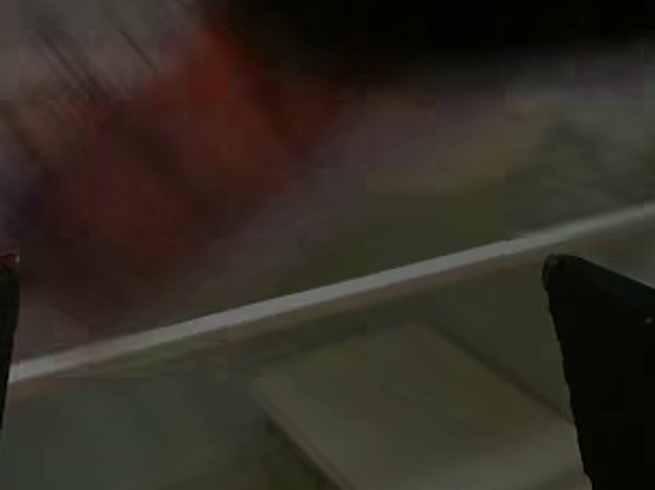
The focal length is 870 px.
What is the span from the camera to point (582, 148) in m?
0.435

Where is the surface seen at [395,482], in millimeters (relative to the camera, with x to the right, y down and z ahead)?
(36, 128, 483)

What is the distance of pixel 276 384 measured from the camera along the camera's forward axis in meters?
0.540

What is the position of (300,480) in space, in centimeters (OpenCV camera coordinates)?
(-1.7, 13.7, 51.5)

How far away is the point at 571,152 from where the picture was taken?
1.427 feet

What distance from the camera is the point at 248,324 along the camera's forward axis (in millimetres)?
236

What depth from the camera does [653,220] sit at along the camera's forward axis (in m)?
0.384

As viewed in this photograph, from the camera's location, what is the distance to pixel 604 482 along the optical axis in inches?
3.87

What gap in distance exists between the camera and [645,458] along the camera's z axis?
0.292 ft

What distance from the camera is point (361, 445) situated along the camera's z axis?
50.5 cm

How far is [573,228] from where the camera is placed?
36.2 cm
